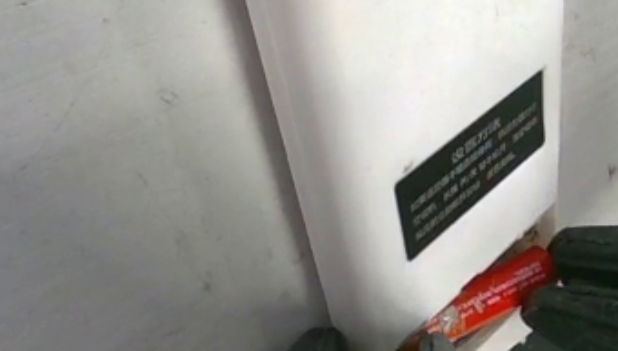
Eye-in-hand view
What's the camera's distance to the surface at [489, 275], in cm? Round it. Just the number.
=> 15
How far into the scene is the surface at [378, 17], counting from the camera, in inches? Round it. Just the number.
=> 4
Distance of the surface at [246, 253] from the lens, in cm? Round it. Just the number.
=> 13
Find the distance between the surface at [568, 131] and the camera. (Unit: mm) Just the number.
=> 184
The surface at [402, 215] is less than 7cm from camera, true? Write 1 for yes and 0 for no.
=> 0
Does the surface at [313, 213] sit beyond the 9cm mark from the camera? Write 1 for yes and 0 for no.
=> 1
